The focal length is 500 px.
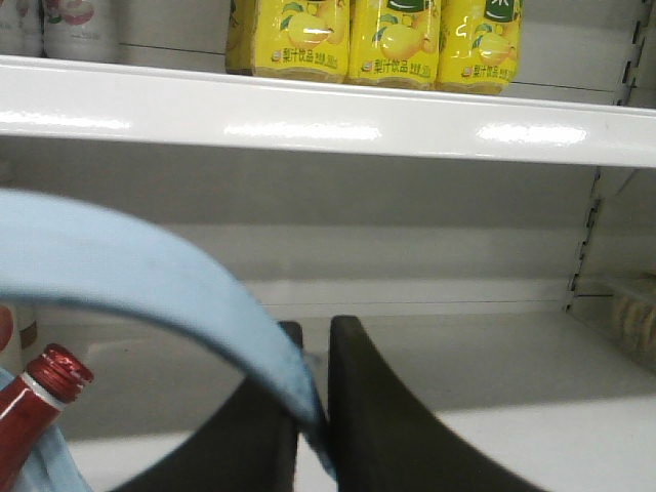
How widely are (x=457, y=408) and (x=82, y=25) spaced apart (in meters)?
0.512

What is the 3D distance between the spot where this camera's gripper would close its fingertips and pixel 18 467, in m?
0.142

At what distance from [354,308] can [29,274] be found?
0.627 metres

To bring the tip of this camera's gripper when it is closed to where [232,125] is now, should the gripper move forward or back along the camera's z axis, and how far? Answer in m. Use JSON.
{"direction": "forward", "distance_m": 0.108}

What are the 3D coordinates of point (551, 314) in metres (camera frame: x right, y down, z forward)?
(0.344, 0.129, 0.736)

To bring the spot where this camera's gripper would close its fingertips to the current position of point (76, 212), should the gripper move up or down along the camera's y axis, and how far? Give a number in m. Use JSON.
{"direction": "up", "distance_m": 0.032}

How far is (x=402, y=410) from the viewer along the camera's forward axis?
7.9 cm

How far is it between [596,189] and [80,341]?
68.9cm

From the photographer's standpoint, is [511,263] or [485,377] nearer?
[485,377]

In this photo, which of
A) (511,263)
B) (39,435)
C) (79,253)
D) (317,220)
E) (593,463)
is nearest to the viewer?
(79,253)

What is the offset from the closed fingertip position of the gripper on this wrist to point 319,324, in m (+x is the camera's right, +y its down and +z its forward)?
(0.006, 0.099, 0.534)

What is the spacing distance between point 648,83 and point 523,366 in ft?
1.328

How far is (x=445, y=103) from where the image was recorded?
0.252 m

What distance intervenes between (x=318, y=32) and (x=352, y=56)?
0.094ft

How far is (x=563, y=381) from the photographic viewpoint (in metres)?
0.572

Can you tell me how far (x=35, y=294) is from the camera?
6.6 centimetres

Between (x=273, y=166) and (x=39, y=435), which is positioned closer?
(x=39, y=435)

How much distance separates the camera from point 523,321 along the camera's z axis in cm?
70.8

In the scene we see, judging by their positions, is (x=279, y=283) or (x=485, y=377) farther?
(x=279, y=283)

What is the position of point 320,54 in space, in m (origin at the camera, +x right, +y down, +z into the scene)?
(0.004, -0.106, 0.315)

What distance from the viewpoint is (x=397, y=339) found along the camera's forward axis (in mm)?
633

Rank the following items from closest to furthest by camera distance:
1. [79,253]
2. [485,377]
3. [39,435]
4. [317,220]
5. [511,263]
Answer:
[79,253] → [39,435] → [485,377] → [317,220] → [511,263]

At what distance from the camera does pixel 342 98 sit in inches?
9.46

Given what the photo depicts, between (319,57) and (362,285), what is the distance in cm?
40.5

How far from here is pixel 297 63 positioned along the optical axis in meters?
0.314

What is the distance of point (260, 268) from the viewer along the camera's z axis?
635 millimetres

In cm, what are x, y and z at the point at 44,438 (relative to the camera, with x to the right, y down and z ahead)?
(-10.7, 8.5, 20.2)
